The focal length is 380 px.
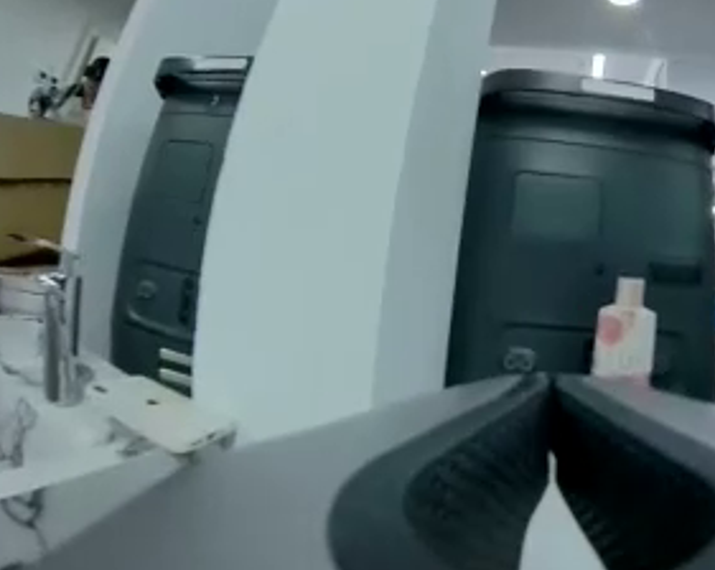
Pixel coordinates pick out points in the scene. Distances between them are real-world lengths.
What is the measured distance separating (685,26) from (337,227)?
267.10 inches

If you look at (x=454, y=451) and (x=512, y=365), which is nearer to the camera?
(x=454, y=451)

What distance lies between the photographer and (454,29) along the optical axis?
383mm

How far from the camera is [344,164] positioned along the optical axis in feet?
1.22

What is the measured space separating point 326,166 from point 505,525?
0.34 meters

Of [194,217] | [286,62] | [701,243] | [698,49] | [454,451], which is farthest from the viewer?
[698,49]

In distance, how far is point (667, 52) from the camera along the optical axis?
155.95 inches

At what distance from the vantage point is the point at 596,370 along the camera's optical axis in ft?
1.21

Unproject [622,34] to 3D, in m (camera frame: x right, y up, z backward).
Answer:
(3.913, 3.988, -4.180)

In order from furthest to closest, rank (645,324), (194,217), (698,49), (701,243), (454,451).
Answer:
(698,49)
(194,217)
(701,243)
(645,324)
(454,451)

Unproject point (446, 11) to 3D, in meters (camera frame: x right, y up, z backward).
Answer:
(0.074, 0.296, -0.349)

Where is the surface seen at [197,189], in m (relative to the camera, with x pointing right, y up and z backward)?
(-0.340, 0.181, -0.836)

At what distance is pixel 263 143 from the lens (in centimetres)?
41.6

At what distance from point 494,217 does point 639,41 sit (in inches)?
256.90

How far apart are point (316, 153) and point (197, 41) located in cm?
98.0

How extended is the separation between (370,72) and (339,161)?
9.6 cm

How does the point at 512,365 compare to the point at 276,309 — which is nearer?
the point at 276,309

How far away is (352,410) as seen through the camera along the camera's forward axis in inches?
14.62

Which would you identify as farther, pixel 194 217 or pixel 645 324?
pixel 194 217

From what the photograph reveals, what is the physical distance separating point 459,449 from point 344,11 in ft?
1.46

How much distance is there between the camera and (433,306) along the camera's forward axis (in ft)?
1.63

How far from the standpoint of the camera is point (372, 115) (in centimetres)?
35.7

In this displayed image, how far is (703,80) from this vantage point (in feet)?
12.36
